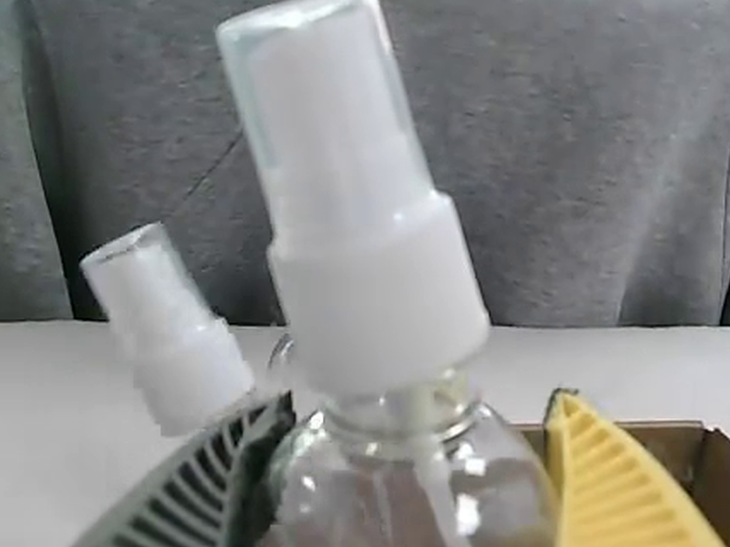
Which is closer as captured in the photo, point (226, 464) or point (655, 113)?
point (226, 464)

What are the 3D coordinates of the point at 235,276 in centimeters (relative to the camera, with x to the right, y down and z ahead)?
(-7.4, 0.1, 44.2)

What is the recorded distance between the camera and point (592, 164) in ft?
1.376

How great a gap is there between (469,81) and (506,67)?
2.0 centimetres

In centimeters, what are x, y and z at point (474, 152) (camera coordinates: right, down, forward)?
(6.0, -6.6, 41.8)

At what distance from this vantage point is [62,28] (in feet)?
1.286

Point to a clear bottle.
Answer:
[397, 527]

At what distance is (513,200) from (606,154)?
0.182 ft

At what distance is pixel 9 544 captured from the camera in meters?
0.285

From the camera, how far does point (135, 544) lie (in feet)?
0.290

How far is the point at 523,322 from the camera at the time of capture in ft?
1.493

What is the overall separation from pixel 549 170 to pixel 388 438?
34.6 centimetres

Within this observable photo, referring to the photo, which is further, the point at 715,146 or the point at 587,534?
the point at 715,146

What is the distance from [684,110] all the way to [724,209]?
6.7 centimetres

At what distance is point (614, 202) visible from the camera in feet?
1.407

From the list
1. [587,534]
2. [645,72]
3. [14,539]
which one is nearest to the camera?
[587,534]

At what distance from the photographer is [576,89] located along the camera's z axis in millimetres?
404

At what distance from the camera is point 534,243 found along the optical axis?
1.433 feet
